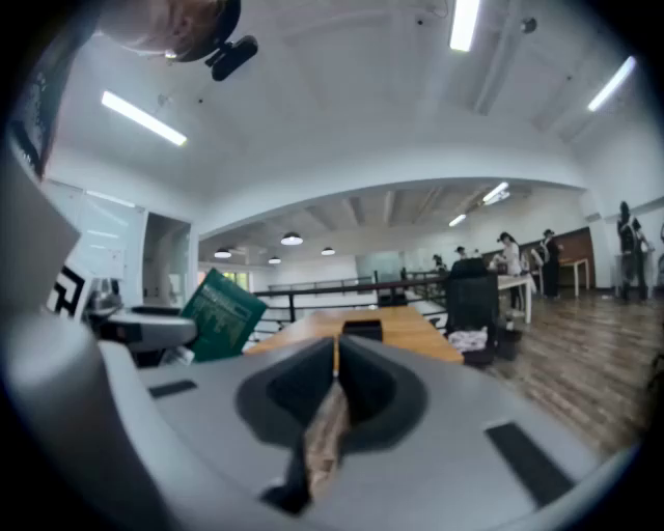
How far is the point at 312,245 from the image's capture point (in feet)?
24.764

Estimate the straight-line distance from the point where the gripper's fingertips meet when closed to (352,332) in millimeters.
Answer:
714

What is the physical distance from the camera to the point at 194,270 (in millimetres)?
2330

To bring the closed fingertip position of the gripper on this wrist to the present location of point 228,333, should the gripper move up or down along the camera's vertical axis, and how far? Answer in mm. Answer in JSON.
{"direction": "down", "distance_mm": 30}

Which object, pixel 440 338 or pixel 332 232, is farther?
pixel 332 232

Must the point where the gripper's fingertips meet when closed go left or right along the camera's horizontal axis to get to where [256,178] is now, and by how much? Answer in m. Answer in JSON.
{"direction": "left", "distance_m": 1.312}

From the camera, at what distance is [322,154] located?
1985mm

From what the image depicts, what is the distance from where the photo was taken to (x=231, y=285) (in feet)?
0.545

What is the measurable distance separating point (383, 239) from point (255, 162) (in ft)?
19.218

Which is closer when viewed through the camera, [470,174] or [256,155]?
[470,174]

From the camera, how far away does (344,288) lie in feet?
5.846

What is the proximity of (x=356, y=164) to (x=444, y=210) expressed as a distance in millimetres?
5364

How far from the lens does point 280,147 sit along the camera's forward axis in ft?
7.210

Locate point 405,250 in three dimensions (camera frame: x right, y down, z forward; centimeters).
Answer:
(306.5, -48.3, 661.1)

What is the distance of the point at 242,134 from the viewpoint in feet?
7.081

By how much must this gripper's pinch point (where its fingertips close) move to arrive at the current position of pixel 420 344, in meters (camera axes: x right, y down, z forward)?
(0.398, 0.335, 0.516)

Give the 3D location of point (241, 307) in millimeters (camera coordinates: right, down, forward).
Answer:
(-112, 54, 163)

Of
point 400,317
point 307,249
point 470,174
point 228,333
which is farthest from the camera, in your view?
point 307,249

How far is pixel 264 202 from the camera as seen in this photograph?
2.129 m

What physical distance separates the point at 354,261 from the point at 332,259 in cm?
103.5

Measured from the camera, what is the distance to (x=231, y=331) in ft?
0.496

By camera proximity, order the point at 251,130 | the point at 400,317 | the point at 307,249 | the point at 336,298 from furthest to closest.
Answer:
the point at 307,249, the point at 336,298, the point at 251,130, the point at 400,317

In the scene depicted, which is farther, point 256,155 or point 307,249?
point 307,249

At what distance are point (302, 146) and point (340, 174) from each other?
920 mm

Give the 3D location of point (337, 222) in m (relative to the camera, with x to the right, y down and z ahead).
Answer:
(0.064, -1.703, 6.708)

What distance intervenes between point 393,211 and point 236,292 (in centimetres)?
641.7

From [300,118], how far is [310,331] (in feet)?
10.242
